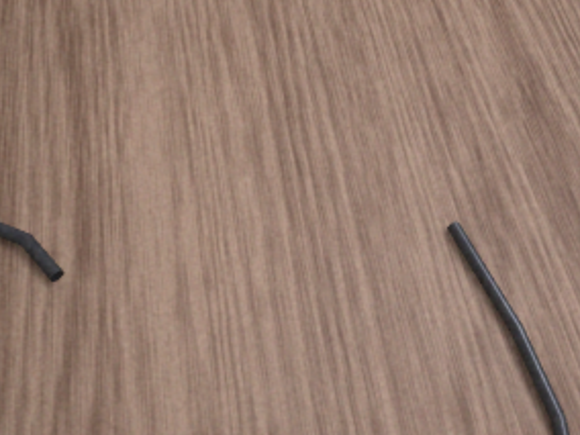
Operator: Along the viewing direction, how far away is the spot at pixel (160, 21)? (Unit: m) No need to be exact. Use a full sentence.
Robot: The range from the camera to the spot at pixel (160, 21) is 0.27 metres.
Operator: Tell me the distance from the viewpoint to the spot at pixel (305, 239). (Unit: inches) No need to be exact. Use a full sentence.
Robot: Relative to the camera, the spot at pixel (305, 239) sits at a depth of 9 inches.
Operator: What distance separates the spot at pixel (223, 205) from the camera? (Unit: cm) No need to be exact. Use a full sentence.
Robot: Relative to the camera, the spot at pixel (223, 205) sits at a depth of 23 centimetres.
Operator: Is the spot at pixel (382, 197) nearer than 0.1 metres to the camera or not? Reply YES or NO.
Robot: NO
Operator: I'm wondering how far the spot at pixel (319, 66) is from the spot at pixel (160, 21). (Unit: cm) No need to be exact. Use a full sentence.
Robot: The distance of the spot at pixel (160, 21) from the spot at pixel (319, 66) is about 6 centimetres.
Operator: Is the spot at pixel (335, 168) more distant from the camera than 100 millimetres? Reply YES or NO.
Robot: YES
